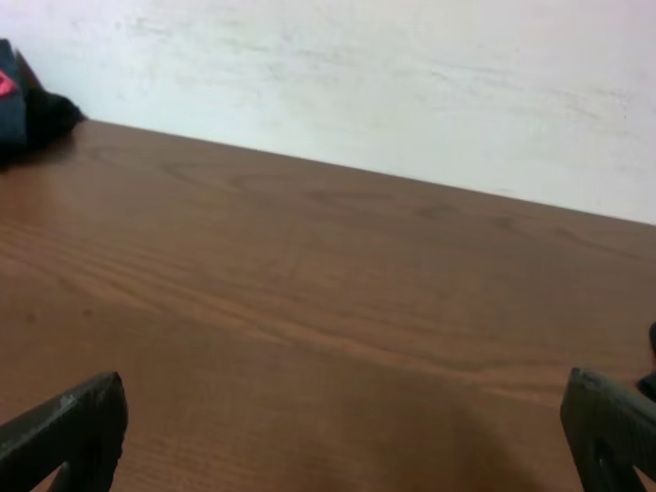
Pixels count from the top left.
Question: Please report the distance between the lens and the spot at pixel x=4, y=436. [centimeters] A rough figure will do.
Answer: Maybe 7 cm.

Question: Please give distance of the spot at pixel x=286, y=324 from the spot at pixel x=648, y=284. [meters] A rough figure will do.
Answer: Close to 0.38 m.

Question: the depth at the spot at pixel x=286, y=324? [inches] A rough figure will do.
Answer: 14 in from the camera.

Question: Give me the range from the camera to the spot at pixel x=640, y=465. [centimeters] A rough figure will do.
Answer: The depth is 7 cm.

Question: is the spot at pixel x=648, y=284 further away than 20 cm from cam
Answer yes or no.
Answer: Yes.

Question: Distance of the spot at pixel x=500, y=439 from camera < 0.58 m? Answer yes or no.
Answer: Yes.

